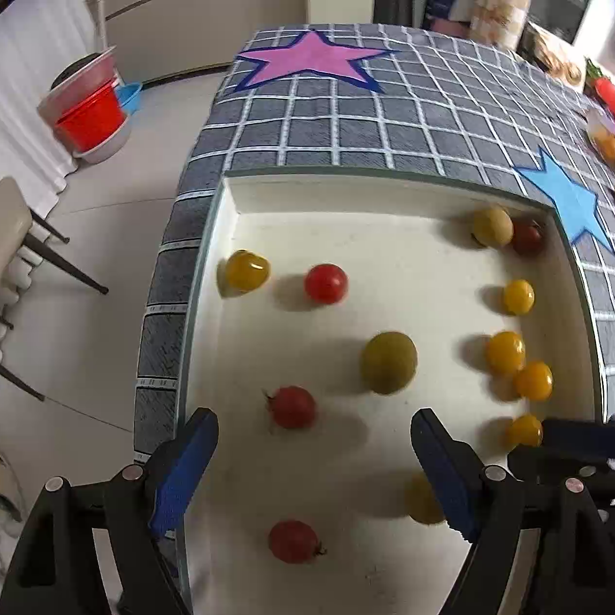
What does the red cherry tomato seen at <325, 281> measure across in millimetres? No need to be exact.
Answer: approx. 20 mm
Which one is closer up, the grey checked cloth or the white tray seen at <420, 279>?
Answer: the white tray
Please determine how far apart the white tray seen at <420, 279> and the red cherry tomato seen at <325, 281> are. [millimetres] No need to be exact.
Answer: approx. 56 mm
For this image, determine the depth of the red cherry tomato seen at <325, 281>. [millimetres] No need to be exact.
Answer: approx. 138 mm
